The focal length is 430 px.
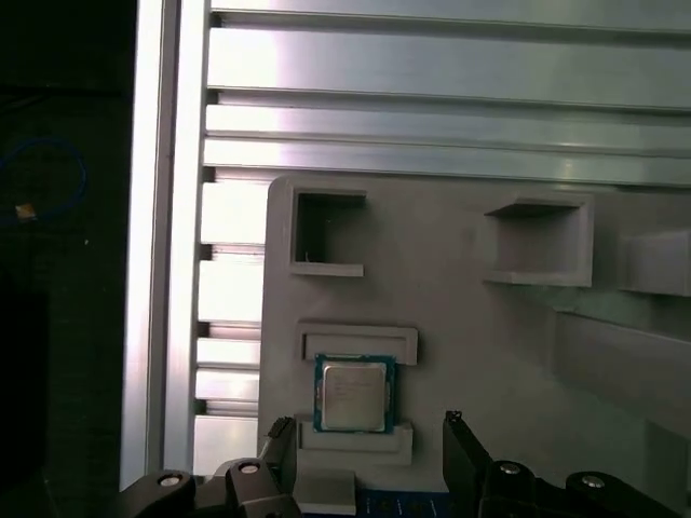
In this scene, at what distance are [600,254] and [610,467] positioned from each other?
108 mm

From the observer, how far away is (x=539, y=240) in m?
0.204

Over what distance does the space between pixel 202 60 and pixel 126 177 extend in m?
0.982

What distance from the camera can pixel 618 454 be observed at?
214mm

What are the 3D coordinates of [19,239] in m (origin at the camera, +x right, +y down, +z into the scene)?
(-0.822, -0.063, 1.064)

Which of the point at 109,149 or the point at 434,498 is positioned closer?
the point at 434,498

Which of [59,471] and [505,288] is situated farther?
[59,471]

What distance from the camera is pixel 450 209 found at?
21.3 centimetres

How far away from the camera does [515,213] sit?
201 mm

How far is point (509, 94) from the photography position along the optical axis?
21.9 centimetres

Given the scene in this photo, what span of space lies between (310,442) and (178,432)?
0.235 ft

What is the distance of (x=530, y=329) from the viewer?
21.2 centimetres

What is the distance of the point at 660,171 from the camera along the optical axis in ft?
0.721

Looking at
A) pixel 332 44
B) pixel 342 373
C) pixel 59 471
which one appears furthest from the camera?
pixel 59 471

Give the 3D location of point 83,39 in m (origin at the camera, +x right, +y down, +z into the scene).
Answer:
(-0.663, -0.569, 1.067)

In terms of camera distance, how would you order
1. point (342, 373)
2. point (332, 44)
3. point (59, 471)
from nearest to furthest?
point (342, 373) < point (332, 44) < point (59, 471)

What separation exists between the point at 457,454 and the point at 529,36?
0.209 meters

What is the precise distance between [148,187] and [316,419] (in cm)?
14.4

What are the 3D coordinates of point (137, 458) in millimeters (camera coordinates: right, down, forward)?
(-108, 100, 219)

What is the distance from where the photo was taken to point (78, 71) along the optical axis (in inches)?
42.02

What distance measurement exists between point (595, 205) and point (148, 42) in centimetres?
24.3

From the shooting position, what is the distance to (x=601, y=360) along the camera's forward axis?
0.170m
